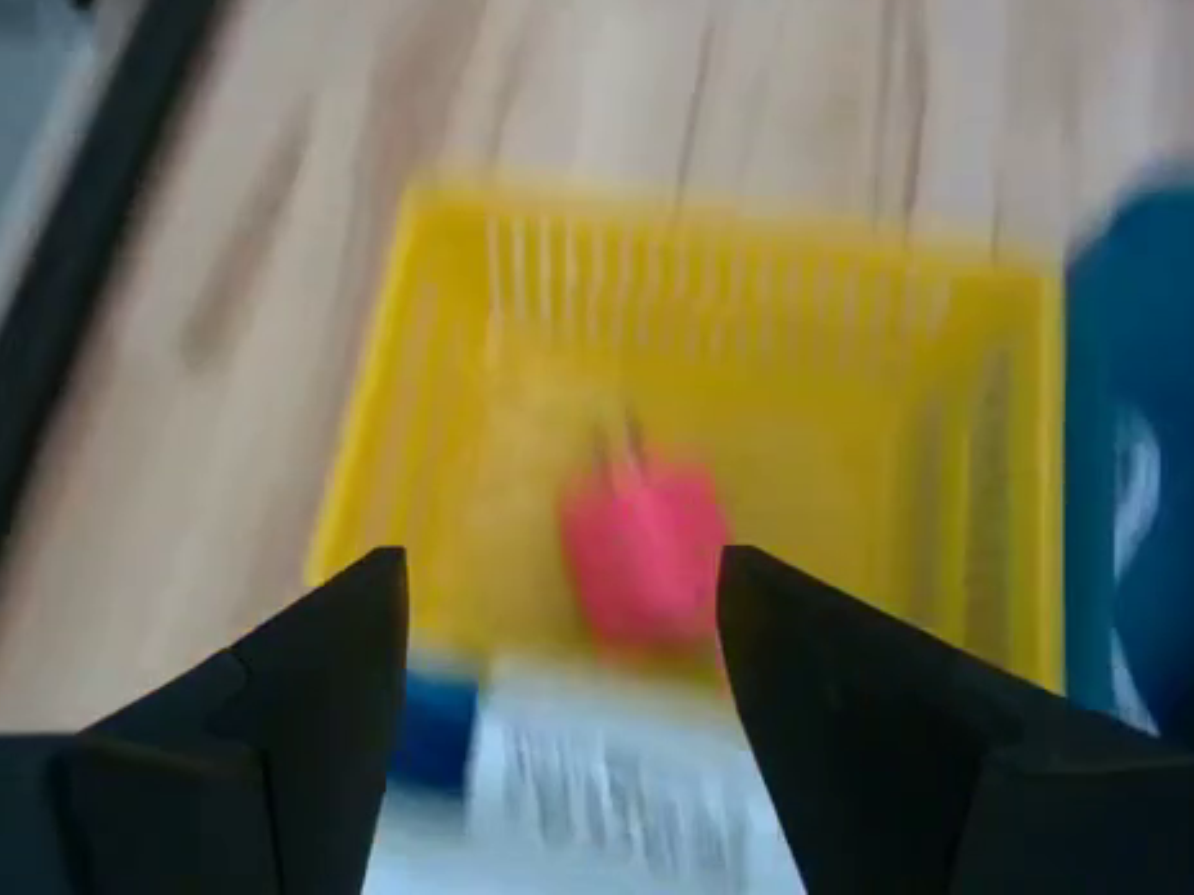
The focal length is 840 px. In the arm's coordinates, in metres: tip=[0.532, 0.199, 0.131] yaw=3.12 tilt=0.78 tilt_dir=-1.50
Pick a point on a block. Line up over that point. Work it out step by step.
Block: pixel (644, 549)
Spot straight below the gripper: (576, 664)
Offset right in the image ~ 0.018 m
Offset up in the image ~ 0.034 m
Image right, in the arm's axes = (cos(yaw), sin(yaw)) = (cos(3.12), sin(3.12)) = (-1.000, 0.022)
Image up, in the arm's axes = (-sin(yaw), cos(yaw)) = (-0.022, -1.000)
Move = offset right * image right + offset up * image up = 0.018 * (-1.000, 0.022) + 0.034 * (-0.022, -1.000) = (-0.019, -0.034) m
Goal = tip + move = (0.532, 0.199) + (-0.019, -0.034) = (0.513, 0.165) m
Distance to move = sqrt((-0.019)**2 + (-0.034)**2) = 0.039 m
Already lined up (within 0.02 m)? 0.039 >= 0.02, so no
